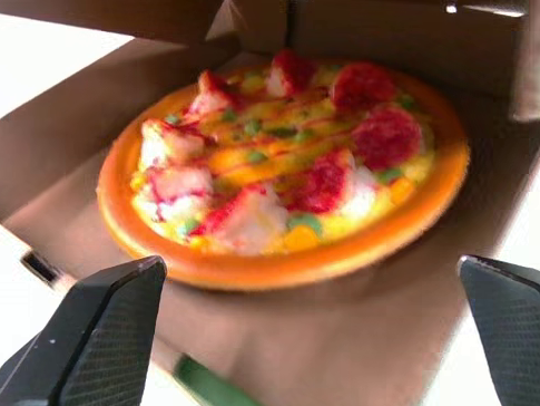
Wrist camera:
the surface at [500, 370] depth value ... 8.4 cm
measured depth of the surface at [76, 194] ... 23.7 cm
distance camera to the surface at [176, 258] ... 16.4 cm
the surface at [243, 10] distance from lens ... 29.0 cm
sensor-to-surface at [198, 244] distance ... 16.6 cm
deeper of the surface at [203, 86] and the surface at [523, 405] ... the surface at [203, 86]
